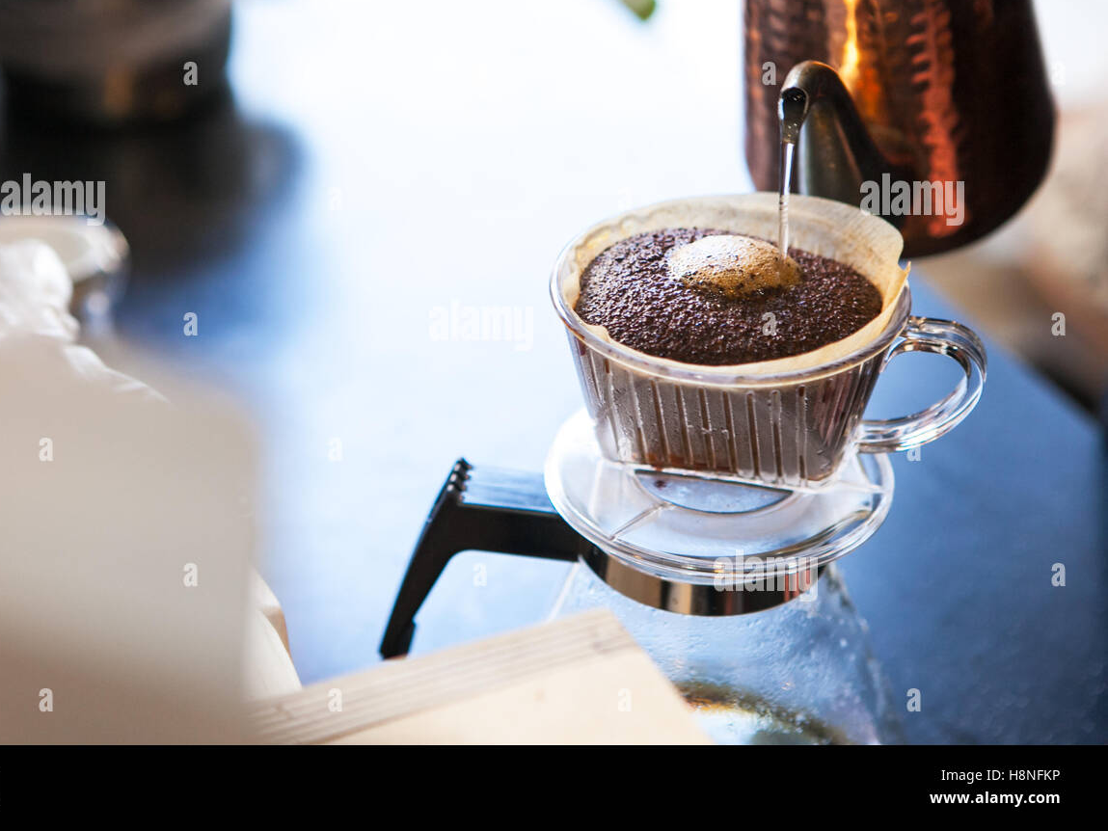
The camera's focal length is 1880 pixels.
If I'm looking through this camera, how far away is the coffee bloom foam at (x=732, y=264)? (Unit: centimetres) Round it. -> 61 centimetres
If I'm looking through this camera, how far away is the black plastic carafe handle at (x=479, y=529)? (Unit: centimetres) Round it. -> 67 centimetres
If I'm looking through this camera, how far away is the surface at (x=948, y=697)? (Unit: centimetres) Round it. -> 86 centimetres
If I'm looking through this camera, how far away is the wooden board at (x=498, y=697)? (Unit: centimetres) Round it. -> 49 centimetres
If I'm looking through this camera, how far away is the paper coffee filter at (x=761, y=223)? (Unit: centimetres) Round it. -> 64 centimetres
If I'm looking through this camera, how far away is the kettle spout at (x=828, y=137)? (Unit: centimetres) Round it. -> 67 centimetres
